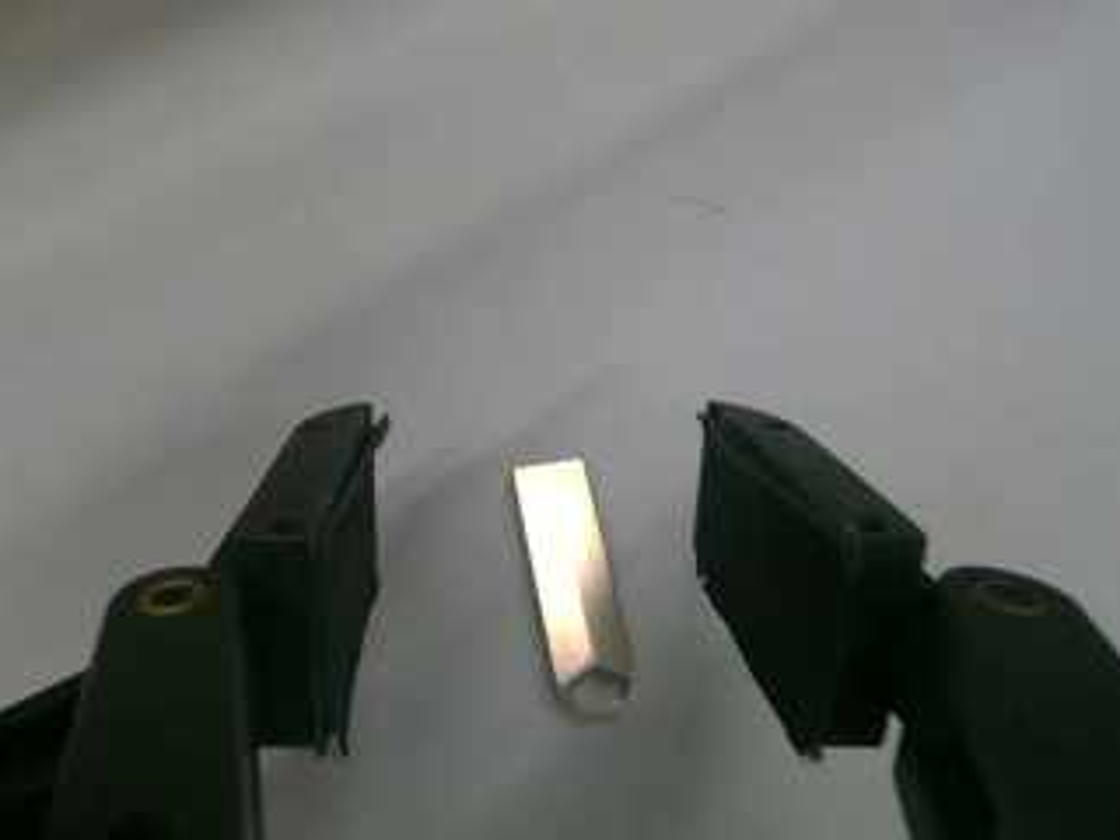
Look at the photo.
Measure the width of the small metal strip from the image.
0.011 metres
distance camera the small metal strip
0.112 metres
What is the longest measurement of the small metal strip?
0.040 metres
